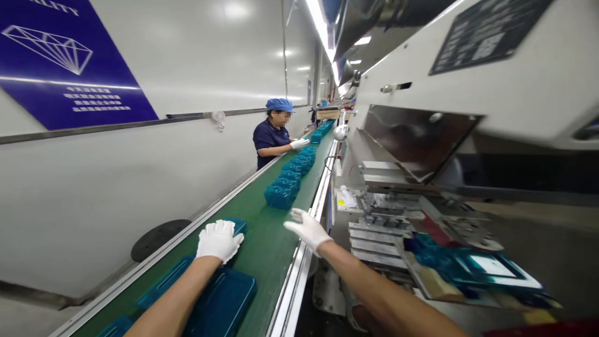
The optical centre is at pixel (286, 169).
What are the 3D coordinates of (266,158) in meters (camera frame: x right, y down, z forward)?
(-0.193, -0.136, 1.384)

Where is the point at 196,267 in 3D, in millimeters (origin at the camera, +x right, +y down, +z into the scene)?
(-184, 266, 296)

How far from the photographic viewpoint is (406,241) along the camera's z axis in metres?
0.33

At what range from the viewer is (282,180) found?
24.22 inches

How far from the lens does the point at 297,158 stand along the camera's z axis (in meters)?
0.86

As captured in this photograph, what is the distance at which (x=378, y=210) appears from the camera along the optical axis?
496 millimetres

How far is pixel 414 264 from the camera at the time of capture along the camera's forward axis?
0.30 meters

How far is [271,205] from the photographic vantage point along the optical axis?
1.977 feet

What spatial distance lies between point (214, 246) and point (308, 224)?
0.25 m

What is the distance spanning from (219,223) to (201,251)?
0.12 metres

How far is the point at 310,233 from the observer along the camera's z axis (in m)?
0.33

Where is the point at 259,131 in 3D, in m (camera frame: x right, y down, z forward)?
(-0.216, -0.405, 1.170)

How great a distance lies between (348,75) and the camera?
1791mm

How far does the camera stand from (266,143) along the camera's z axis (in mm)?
1177

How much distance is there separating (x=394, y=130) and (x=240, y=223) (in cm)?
56.8

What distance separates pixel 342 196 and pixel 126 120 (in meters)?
1.40
